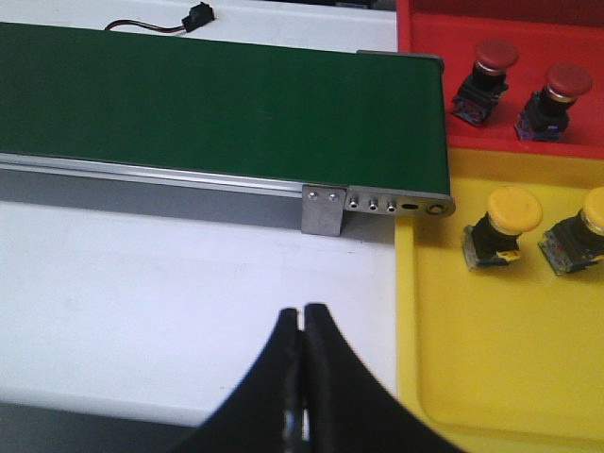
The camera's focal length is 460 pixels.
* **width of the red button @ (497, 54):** 1.4 inches
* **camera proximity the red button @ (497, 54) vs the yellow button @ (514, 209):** the yellow button
